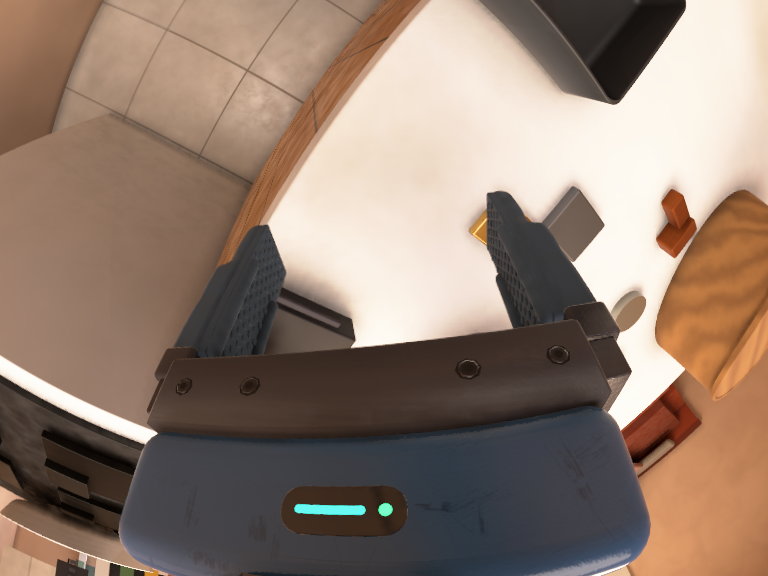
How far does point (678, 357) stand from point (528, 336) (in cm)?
47.9

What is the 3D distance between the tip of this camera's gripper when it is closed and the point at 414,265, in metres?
0.10

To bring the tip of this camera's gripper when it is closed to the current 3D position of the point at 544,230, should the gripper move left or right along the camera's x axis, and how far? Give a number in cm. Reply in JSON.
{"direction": "right", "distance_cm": 5.7}

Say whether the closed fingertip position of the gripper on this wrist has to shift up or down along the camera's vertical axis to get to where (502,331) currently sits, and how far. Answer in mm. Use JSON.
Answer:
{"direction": "down", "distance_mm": 33}

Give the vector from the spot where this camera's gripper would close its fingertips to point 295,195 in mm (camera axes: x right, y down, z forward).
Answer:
(-51, -31, 47)

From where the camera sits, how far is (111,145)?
651mm

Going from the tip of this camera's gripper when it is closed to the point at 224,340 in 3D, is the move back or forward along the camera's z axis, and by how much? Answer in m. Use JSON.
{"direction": "back", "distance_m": 0.055}

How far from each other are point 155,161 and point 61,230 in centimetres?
43.6

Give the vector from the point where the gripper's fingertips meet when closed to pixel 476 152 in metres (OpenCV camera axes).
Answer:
(0.061, -0.062, 0.053)

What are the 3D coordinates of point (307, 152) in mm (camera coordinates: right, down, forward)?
(-47, -84, 201)

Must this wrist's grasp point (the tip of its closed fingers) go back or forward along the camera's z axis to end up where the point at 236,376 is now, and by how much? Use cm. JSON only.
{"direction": "back", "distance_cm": 8.4}

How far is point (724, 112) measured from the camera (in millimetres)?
208

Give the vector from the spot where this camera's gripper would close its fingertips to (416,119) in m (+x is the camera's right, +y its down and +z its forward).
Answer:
(0.021, -0.074, 0.035)

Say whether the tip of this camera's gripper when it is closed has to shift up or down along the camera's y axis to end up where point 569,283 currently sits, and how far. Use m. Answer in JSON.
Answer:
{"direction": "down", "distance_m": 0.023}

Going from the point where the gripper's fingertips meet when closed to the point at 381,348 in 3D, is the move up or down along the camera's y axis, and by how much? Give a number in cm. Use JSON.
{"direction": "down", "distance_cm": 3.6}

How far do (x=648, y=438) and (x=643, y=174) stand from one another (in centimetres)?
301.0

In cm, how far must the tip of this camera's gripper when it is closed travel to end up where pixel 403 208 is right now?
7.3

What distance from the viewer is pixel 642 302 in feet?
1.04

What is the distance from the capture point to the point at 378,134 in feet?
0.61

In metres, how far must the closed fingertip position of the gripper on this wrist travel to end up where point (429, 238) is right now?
0.09
